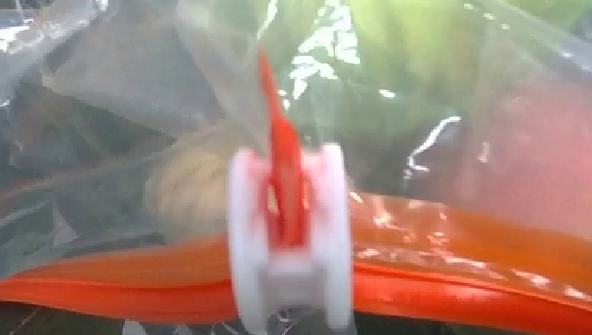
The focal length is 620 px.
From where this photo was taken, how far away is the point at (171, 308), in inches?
Maybe 3.6 in.
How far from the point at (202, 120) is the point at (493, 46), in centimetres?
Roughly 9.0 cm.
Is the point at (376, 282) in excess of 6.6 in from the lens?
nope
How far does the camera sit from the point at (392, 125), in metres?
Somewhere near 0.184 m.
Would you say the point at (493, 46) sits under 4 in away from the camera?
nope
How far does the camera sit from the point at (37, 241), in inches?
Depth: 6.6 in.
